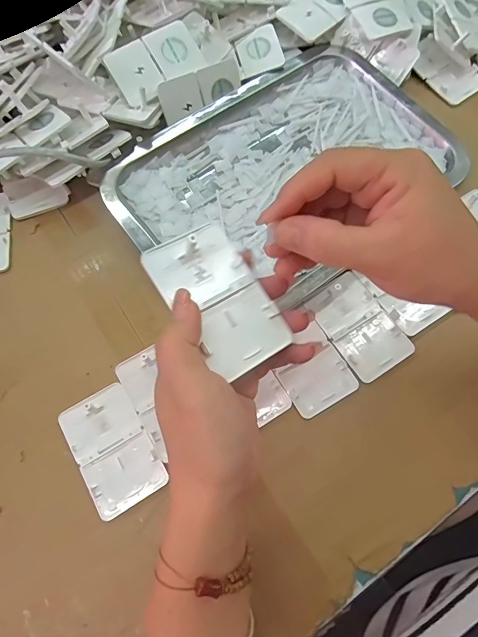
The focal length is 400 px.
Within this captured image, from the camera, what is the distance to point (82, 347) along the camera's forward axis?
328 millimetres

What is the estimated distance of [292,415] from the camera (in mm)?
302

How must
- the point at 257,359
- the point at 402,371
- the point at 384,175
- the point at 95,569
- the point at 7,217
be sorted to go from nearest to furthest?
the point at 384,175
the point at 257,359
the point at 95,569
the point at 402,371
the point at 7,217

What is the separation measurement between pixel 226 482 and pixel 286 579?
12.3cm

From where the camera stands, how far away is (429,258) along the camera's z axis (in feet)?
0.617

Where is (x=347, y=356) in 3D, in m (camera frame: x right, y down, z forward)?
(0.087, 0.030, 0.319)

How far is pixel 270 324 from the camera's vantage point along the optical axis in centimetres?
22.9

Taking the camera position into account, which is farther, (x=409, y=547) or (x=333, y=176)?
(x=409, y=547)

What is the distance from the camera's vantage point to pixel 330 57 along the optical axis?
0.422 meters

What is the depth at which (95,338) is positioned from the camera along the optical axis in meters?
0.330

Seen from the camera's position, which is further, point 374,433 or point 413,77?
point 413,77

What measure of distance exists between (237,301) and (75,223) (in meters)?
0.224

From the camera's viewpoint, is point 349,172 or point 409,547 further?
point 409,547

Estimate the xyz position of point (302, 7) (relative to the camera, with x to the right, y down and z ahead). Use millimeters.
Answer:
(67, -329, 420)

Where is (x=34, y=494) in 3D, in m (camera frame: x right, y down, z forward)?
(-0.146, 0.125, 0.282)

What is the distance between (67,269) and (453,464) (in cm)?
35.1

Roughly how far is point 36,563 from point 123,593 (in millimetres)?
63

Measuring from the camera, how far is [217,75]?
1.284ft

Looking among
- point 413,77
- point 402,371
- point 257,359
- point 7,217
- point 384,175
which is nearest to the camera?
point 384,175

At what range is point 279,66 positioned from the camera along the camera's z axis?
0.409 meters

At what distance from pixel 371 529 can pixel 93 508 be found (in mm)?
195

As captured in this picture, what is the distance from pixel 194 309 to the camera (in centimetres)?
20.5

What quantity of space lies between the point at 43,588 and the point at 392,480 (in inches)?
9.88
